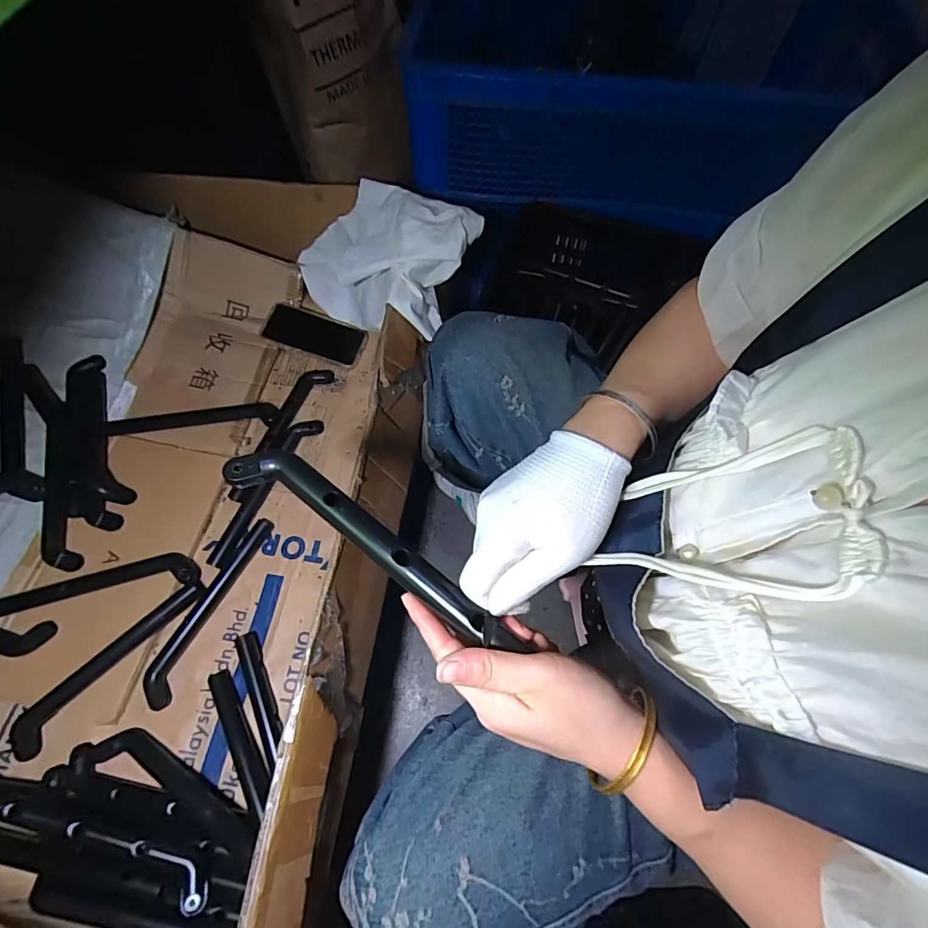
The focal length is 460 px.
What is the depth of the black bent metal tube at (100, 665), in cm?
56.3
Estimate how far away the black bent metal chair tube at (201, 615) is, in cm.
59.9
